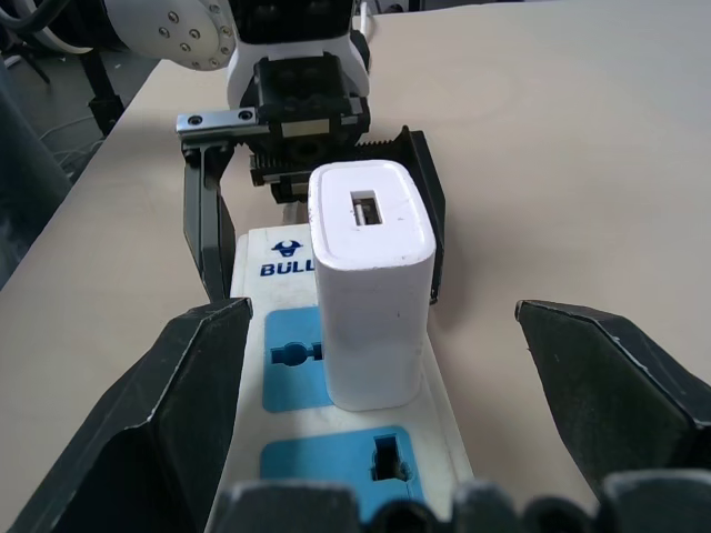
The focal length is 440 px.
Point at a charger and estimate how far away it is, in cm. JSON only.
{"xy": [369, 291], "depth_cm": 8.6}
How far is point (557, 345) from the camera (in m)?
0.088
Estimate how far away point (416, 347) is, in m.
0.092
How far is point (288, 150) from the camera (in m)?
0.184
